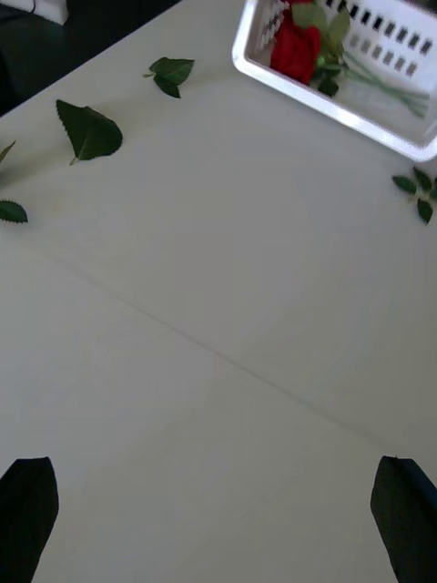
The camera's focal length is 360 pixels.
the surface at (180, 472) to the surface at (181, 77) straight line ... 53 centimeters.
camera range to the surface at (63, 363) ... 33 centimeters.
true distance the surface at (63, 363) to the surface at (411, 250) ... 46 centimeters.
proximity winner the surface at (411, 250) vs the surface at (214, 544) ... The surface at (214, 544).
